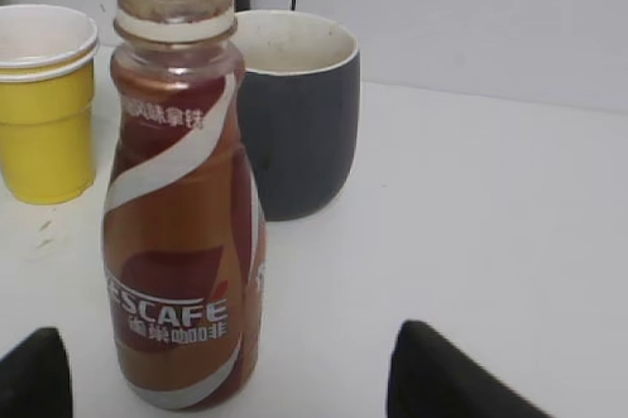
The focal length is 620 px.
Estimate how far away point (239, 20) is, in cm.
31.8
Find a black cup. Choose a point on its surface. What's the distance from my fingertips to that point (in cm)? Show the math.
Where the fingertips would meet: at (234, 375), depth ≈ 12.1 cm
Black cup: at (297, 99), depth ≈ 27.2 cm
Ahead = object depth - fingertip depth = 27.2 - 12.1 = 15.1 cm
Right of the fingertips ≈ 2.6 cm
Down from the fingertips ≈ -9.0 cm
Distance = sqrt(ahead^2 + right^2 + down^2) = sqrt(15.1^2 + 2.6^2 + (-9.0)^2) = 17.8 cm
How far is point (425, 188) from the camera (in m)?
0.349
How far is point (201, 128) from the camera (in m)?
0.163
